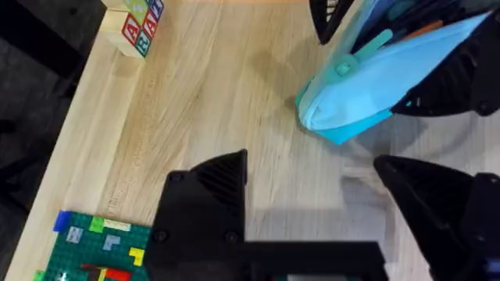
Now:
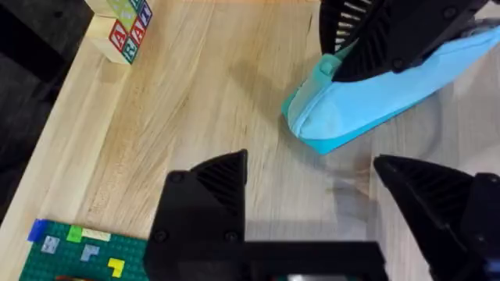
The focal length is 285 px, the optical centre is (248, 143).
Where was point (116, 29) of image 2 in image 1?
[128, 23]
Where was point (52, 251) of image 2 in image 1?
[76, 241]
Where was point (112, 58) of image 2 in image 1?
[125, 52]
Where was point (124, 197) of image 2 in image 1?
[142, 188]
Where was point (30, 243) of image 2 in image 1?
[56, 233]
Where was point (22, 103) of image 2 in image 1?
[43, 99]
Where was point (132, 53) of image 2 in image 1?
[145, 46]
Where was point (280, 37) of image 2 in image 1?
[293, 24]
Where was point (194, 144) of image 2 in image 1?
[209, 136]
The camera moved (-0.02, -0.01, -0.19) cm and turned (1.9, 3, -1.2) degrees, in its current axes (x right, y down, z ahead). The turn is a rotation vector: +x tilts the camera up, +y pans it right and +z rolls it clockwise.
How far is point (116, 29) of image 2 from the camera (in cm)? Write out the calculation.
Same point in image 1: (128, 23)
Lens distortion: small
Corrected for the turn = (128, 23) rotated by (-1.9, -3, 1.2) degrees = (114, 29)
Disparity in x = 114 - 116 = -2 px, too small to triangulate
Depth ≈ 34.4 cm
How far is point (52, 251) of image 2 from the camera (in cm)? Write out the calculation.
Same point in image 1: (76, 241)
Lens distortion: small
Corrected for the turn = (76, 241) rotated by (-1.9, -3, 1.2) degrees = (50, 251)
Disparity in x = 50 - 52 = -2 px, too small to triangulate
Depth ≈ 31.4 cm
